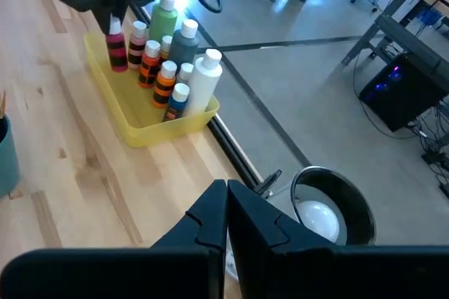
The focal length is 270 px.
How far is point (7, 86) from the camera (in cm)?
47.7
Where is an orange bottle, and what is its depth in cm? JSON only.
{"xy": [150, 67], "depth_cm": 53.8}
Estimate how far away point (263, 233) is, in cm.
6.4
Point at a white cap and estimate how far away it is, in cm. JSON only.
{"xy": [189, 25], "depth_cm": 47.0}
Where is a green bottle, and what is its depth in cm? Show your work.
Location: (164, 16)
Edges: (151, 18), (175, 22)
Span in pixels = sqrt((175 - 151)^2 + (22 - 18)^2) = 24 px
True span: about 4.7 cm
Distance from the camera = focal length * true span / span in pixels = 270 * 4.7 / 24 = 52.9 cm
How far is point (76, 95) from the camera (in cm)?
51.4
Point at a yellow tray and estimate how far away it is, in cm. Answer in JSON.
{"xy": [138, 116], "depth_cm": 53.0}
